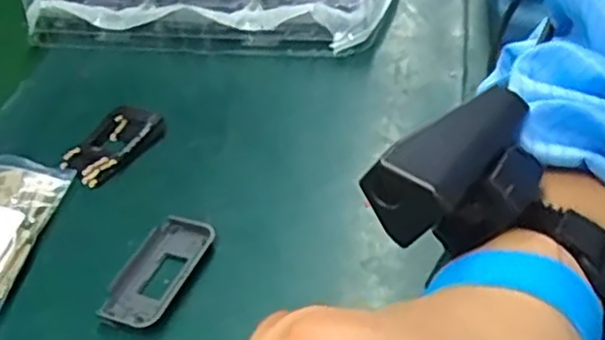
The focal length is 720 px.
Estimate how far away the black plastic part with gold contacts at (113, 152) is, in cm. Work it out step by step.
Edges: (76, 179), (156, 114)
Real size ≈ 7.1 cm
Apparent size = √((156 - 76)² + (179 - 114)²) = 103 px
Depth = focal length · real size / apparent size = 720 · 7.1 / 103 = 49.6 cm
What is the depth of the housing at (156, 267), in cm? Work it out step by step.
Edges: (193, 220), (119, 326)
Real size ≈ 7.1 cm
Apparent size = √((193 - 119)² + (326 - 220)²) = 129 px
Depth = focal length · real size / apparent size = 720 · 7.1 / 129 = 39.6 cm
